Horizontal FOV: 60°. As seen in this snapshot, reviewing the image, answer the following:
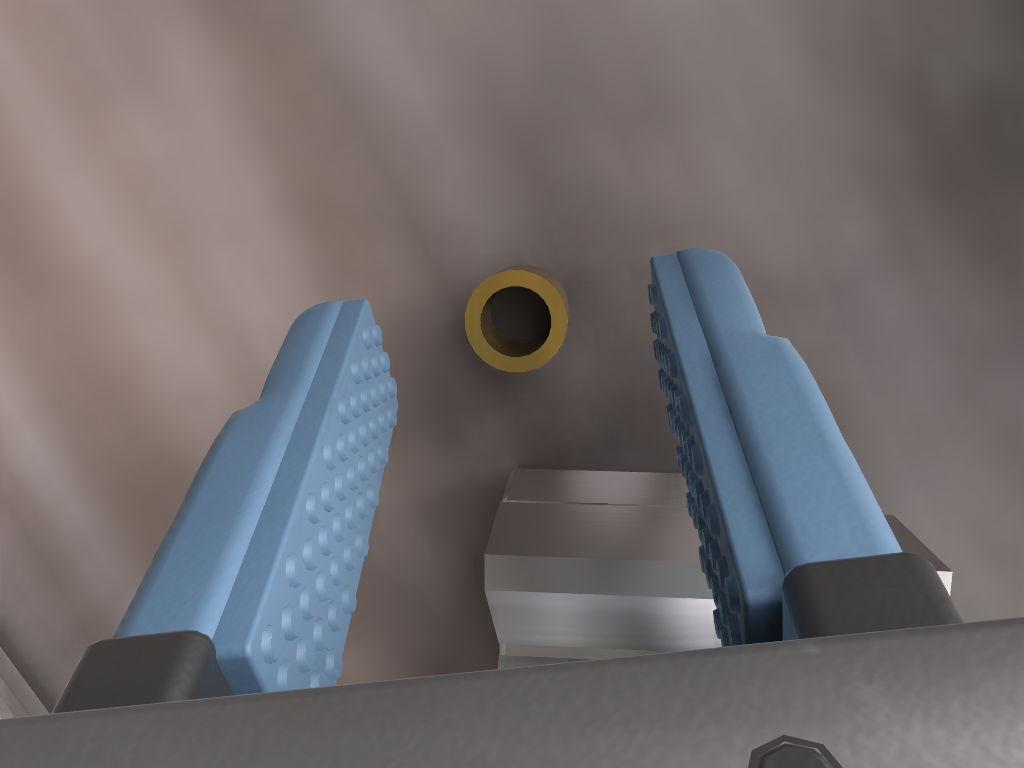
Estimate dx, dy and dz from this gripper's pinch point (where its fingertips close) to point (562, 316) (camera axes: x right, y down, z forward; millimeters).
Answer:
(7, -4, 16)

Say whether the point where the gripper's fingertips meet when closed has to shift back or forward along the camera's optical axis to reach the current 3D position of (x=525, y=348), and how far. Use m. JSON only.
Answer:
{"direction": "forward", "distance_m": 0.026}

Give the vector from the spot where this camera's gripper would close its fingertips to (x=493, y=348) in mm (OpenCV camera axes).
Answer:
(-4, 1, 18)

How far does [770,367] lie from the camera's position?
8.6 centimetres

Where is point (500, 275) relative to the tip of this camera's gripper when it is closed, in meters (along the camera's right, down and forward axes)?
(-0.003, -0.010, 0.015)

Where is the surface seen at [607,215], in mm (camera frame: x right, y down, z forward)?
(16, -28, 149)

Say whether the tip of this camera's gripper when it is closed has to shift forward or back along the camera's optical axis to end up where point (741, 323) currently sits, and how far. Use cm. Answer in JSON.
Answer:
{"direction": "back", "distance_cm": 2.5}

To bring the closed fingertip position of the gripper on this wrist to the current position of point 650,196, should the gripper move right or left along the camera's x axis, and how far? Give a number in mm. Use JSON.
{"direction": "right", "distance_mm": 22}

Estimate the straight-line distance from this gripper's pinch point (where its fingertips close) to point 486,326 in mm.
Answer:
24

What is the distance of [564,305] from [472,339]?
0.050ft

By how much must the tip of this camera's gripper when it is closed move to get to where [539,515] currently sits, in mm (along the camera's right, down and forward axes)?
(3, 27, 12)

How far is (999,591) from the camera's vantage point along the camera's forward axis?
0.511ft

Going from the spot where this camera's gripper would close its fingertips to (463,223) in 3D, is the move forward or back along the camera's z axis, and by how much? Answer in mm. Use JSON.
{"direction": "forward", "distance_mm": 30}

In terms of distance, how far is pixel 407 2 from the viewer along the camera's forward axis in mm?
145

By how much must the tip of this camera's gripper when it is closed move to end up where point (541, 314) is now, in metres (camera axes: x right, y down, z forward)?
(0.004, -0.005, 0.032)

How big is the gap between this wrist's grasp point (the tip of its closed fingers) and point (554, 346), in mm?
18

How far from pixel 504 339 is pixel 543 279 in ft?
0.063

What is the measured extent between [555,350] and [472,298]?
0.050 feet

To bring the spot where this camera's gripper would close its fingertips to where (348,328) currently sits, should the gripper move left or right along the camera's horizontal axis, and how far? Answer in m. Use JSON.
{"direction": "left", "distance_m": 0.021}

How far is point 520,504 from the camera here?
0.452 feet
